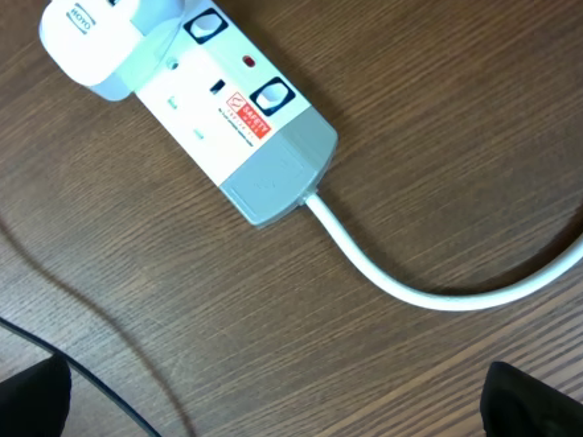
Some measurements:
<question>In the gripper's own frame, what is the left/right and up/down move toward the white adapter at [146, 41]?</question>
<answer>6.3 cm to the left, 6.6 cm up</answer>
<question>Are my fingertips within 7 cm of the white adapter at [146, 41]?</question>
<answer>no</answer>
